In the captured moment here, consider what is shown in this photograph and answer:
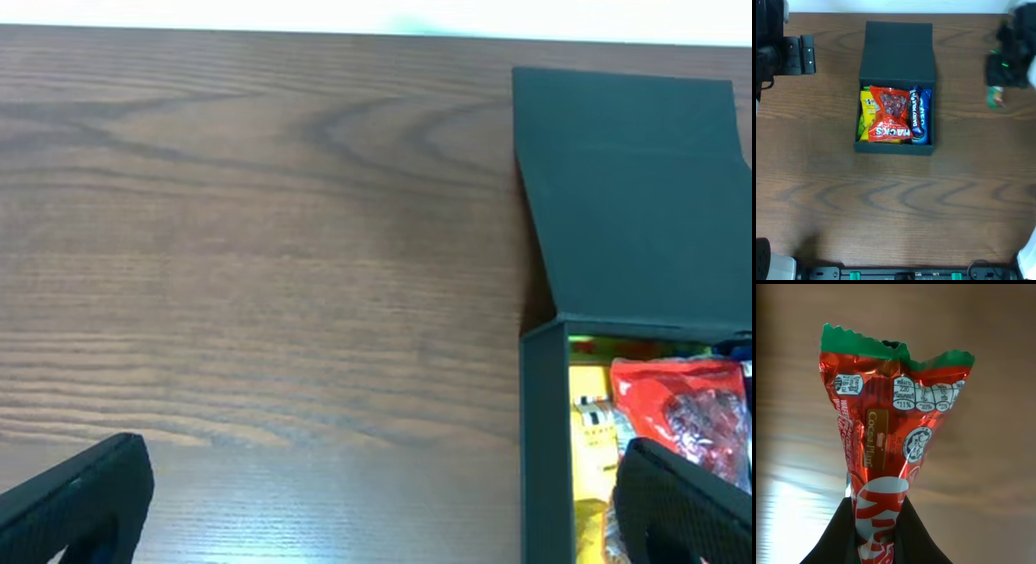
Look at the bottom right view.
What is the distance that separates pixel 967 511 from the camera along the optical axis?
241 millimetres

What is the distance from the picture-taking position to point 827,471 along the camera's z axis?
0.231m

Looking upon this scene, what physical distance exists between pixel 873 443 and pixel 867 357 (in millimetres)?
24

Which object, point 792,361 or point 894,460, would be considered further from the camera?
point 792,361

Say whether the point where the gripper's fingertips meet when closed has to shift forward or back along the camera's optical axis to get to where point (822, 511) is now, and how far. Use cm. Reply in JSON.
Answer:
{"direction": "forward", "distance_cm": 14.0}

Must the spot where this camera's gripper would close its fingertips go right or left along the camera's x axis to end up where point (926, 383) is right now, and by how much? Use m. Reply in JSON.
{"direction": "right", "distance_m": 0.018}

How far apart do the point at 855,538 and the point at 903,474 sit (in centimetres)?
2.5

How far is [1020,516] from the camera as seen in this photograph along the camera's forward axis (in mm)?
245

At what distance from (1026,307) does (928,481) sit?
17.4 centimetres

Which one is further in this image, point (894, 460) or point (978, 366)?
point (978, 366)

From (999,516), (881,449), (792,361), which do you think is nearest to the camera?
(881,449)

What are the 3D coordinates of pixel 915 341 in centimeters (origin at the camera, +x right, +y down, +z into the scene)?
(1.7, -7.2, 22.4)

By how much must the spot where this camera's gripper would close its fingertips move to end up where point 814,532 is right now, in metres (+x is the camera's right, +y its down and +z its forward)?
(-0.068, 0.070, 0.141)

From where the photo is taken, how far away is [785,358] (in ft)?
0.716

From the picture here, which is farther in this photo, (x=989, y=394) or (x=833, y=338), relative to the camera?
(x=989, y=394)

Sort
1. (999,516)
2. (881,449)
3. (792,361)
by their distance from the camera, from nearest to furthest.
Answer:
1. (881,449)
2. (792,361)
3. (999,516)

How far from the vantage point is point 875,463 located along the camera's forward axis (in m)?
0.068

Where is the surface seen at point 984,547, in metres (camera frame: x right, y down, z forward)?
(0.082, 0.116, 0.246)

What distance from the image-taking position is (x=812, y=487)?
231mm

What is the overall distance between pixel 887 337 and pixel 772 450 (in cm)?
14.8

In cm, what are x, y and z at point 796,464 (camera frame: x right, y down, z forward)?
(-9.4, 3.8, 22.8)

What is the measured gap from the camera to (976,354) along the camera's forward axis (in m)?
0.228

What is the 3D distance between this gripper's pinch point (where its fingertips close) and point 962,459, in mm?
158

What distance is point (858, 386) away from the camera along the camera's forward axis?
2.68 inches

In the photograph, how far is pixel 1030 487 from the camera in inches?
9.54

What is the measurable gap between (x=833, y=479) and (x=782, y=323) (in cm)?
15.0

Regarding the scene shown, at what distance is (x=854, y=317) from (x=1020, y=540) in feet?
0.836
